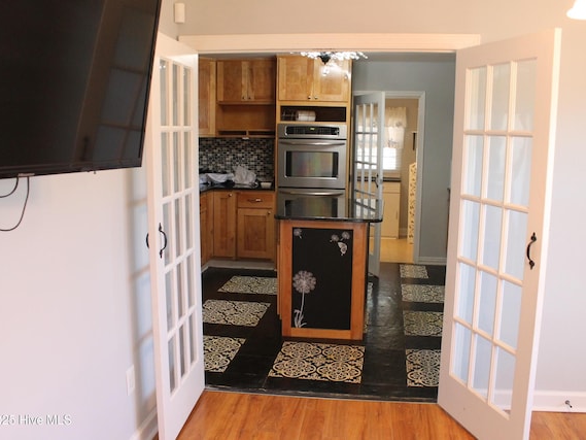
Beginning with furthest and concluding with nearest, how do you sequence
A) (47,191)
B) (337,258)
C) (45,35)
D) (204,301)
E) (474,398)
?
(204,301) > (337,258) > (474,398) > (47,191) > (45,35)

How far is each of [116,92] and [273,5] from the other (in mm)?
1549

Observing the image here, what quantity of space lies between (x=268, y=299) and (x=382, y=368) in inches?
66.3

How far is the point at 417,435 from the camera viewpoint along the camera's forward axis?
271 cm

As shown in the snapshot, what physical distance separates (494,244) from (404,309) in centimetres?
218

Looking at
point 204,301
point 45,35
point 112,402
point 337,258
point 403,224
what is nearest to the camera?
point 45,35

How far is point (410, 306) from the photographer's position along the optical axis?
15.7 ft

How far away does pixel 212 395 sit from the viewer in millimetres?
3123

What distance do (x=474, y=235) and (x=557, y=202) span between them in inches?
19.7

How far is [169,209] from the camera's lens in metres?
2.50

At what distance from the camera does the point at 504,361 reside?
9.46 ft

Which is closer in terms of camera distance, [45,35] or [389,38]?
[45,35]

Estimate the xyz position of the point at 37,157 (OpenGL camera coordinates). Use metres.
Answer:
(-0.62, 0.15, -1.31)

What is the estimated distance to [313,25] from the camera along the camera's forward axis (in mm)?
2850

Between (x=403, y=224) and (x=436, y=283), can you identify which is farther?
(x=403, y=224)

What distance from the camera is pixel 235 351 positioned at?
372 cm

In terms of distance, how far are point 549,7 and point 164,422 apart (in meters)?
2.76

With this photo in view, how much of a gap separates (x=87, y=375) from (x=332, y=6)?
2132 mm

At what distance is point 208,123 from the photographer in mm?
5964

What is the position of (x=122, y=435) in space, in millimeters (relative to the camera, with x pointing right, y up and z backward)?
(-756, -952, -2380)

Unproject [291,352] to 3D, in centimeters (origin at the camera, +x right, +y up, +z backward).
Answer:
(-1, -93, -372)

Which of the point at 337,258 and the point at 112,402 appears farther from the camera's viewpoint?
the point at 337,258

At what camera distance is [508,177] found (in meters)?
2.42
